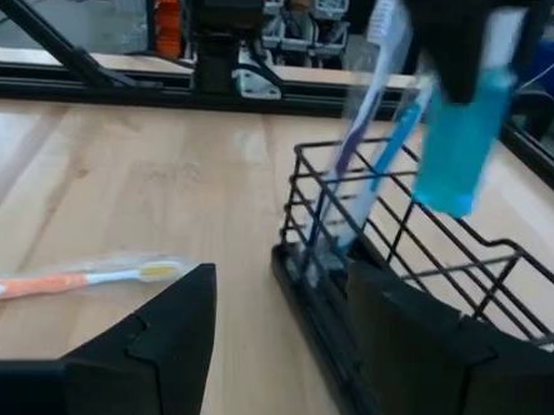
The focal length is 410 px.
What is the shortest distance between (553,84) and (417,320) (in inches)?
131.03

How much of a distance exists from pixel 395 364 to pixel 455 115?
0.132 meters

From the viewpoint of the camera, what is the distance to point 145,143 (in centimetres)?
42.5

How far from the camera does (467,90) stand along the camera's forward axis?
16.9 cm

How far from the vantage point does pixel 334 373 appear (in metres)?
0.231

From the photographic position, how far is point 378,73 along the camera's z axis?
0.217 metres

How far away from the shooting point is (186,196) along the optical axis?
0.358 m

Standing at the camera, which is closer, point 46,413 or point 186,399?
point 46,413

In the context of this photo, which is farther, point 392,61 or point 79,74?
point 79,74

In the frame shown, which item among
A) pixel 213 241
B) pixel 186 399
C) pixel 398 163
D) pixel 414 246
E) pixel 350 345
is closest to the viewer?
pixel 186 399

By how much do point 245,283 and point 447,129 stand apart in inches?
6.61

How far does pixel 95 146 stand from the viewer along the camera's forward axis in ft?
1.329

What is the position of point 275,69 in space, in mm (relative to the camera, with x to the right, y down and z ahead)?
(-4, -219, 640)

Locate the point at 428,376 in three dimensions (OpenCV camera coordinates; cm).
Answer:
(2.5, 2.9, 7.0)

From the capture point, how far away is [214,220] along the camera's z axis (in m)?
0.337

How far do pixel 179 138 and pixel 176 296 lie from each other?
38.4 centimetres

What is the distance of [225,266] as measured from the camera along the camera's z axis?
0.975 ft
